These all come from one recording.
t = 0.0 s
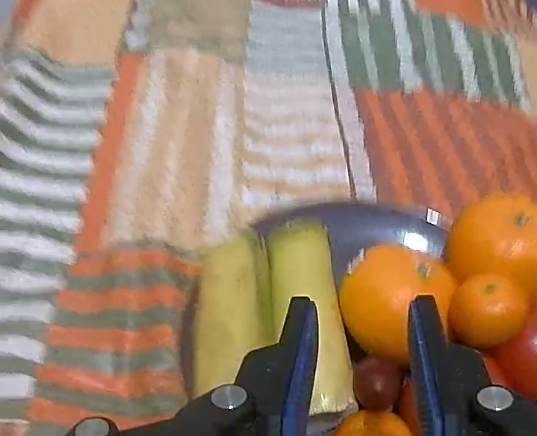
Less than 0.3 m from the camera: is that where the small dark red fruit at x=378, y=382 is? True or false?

True

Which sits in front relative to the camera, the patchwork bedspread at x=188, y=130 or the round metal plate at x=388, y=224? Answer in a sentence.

Measured from the camera, the closer of the patchwork bedspread at x=188, y=130 and the round metal plate at x=388, y=224 is the round metal plate.

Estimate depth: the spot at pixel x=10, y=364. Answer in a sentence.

The spot at pixel x=10, y=364 appears at a camera distance of 0.211 m.

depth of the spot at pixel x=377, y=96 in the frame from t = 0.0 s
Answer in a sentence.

The camera is separated from the spot at pixel x=377, y=96 in the frame from t = 0.0 s by 0.382 m.

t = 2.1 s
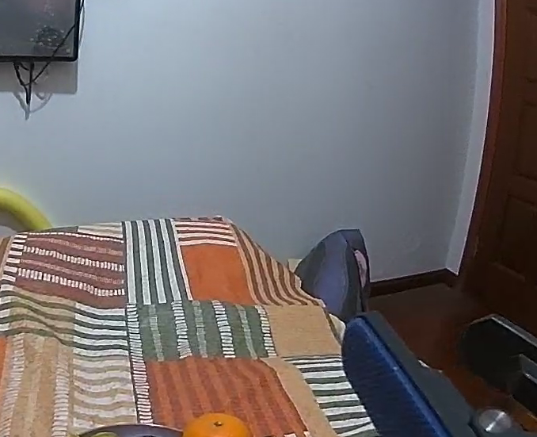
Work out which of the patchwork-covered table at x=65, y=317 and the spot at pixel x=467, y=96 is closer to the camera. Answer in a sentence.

Of the patchwork-covered table at x=65, y=317 and the spot at pixel x=467, y=96, nearest the camera position is the patchwork-covered table at x=65, y=317.

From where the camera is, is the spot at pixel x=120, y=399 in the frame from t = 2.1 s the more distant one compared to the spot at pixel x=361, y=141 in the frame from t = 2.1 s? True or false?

False

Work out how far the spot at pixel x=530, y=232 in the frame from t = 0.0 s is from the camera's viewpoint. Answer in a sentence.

The estimated depth of the spot at pixel x=530, y=232 in the frame from t = 0.0 s from the camera is 0.200 m.

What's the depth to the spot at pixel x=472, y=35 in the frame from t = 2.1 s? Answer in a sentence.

The spot at pixel x=472, y=35 in the frame from t = 2.1 s appears at a camera distance of 2.110 m.

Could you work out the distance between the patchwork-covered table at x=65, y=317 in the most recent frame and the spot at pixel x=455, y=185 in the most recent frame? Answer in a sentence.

A straight line from the patchwork-covered table at x=65, y=317 in the most recent frame to the spot at pixel x=455, y=185 in the most recent frame would be 2.099 m long.

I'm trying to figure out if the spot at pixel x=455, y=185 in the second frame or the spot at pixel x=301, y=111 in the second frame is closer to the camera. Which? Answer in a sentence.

Of the spot at pixel x=455, y=185 in the second frame and the spot at pixel x=301, y=111 in the second frame, the shallower in depth is the spot at pixel x=301, y=111 in the second frame.

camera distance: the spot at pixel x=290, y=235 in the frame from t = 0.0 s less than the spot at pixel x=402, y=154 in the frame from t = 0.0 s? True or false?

True

